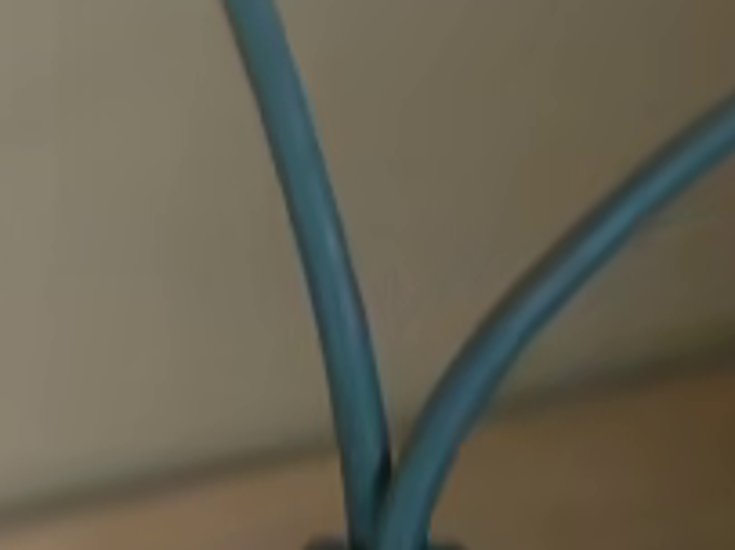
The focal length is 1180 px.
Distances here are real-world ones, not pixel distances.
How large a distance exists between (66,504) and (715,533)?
0.28 m

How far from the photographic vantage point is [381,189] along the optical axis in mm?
423

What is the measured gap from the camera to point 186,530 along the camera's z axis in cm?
50.6

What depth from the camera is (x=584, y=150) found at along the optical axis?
1.445ft

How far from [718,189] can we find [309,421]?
203 mm

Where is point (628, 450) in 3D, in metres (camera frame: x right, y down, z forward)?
(0.119, 0.079, 0.542)

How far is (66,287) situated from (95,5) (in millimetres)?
125

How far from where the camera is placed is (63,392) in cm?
46.4

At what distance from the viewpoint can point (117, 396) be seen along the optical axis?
18.74 inches

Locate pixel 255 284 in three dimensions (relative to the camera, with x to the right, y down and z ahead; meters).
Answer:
(-0.042, 0.003, 0.444)

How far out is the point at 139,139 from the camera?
1.215 ft

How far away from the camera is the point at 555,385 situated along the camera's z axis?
0.56 m

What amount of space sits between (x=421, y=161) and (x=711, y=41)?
11.3cm

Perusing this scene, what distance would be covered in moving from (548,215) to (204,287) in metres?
0.14

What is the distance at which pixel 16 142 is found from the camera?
0.36 meters

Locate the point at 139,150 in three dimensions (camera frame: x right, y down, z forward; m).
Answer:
(-0.073, -0.040, 0.375)

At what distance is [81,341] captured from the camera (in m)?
0.44

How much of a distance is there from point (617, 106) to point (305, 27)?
133 millimetres
